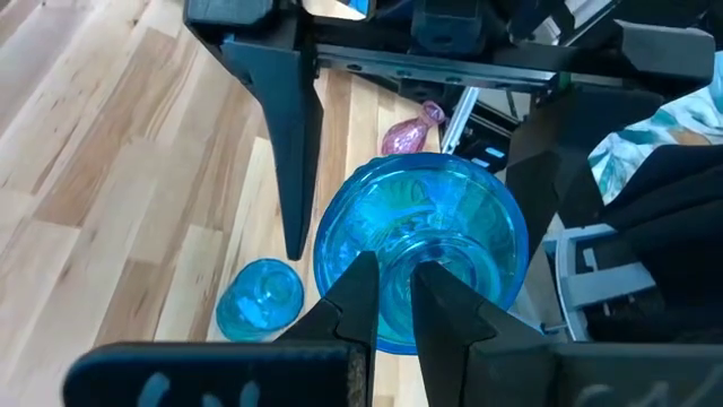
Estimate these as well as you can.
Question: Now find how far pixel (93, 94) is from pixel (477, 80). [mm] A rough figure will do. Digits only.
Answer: 435

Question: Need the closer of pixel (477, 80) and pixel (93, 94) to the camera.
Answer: pixel (477, 80)

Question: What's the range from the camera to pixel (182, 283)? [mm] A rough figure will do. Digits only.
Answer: 361

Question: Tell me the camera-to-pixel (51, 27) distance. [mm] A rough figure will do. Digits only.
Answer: 410

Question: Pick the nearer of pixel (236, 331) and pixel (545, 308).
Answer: pixel (236, 331)

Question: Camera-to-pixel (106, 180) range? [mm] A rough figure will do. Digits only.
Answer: 369

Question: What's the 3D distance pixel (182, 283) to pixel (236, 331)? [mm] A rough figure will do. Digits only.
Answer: 78

